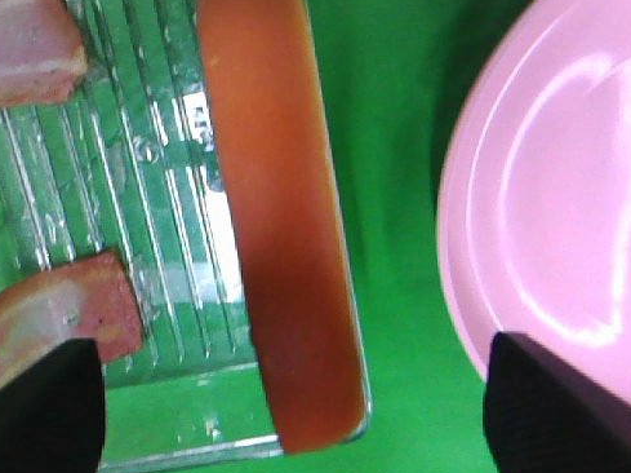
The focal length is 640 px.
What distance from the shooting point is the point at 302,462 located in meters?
0.277

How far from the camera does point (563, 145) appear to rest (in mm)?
235

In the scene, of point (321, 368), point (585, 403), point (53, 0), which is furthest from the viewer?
point (53, 0)

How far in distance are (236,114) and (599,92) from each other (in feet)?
0.564

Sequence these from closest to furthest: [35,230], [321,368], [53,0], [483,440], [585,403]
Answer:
[585,403] → [321,368] → [53,0] → [35,230] → [483,440]

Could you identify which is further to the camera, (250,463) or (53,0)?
(250,463)

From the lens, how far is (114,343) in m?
0.252

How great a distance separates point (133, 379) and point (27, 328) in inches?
1.86

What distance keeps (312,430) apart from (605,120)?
17.2cm

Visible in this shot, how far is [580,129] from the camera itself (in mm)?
234

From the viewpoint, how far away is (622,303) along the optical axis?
0.256 metres

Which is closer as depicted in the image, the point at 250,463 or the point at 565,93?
the point at 565,93

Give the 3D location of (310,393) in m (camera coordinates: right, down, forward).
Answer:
(-0.001, 0.029, 0.118)

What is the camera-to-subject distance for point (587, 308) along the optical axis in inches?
10.09

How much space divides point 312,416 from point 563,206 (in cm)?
16.0

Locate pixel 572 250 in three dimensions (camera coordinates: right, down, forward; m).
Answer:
(0.097, 0.005, 0.248)

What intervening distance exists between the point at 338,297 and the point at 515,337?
0.032 meters

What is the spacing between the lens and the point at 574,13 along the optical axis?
0.215m

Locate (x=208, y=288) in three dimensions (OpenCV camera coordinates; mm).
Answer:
(-43, 21, 252)

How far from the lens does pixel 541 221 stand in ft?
0.799

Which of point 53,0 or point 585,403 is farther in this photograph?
point 53,0

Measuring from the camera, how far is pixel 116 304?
0.814 ft

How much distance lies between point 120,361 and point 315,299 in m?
0.174
